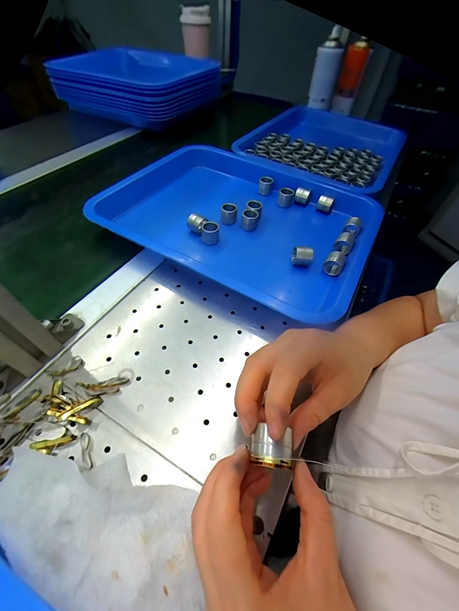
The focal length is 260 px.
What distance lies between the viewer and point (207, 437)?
0.226 metres

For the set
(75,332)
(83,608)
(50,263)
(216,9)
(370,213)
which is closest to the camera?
(83,608)

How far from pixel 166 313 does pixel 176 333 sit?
30 mm

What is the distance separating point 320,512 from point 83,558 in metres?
0.157

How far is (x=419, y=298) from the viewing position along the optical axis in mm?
332

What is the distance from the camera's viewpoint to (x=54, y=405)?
221 mm

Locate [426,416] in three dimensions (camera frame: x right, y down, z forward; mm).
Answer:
(134, 75, 174)

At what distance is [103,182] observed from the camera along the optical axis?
1.574ft

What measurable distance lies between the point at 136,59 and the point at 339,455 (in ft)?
3.620

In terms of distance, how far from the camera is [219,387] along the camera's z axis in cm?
25.3

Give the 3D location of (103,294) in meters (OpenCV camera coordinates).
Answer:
(-0.155, -0.013, 0.317)

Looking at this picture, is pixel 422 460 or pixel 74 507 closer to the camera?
pixel 422 460

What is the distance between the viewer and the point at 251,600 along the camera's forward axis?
11.3 cm

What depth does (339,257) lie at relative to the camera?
13.17 inches

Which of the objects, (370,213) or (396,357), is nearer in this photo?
(396,357)

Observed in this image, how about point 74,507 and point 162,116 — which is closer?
point 74,507

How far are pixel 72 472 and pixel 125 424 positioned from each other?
47 millimetres

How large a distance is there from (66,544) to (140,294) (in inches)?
8.94

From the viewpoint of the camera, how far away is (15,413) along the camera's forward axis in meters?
0.226

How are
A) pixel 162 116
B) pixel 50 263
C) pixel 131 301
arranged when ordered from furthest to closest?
pixel 162 116
pixel 50 263
pixel 131 301

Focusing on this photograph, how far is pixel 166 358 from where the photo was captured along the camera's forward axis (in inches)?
10.55

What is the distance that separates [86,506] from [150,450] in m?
0.053

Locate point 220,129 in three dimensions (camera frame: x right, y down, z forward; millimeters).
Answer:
(-30, -604, 880)
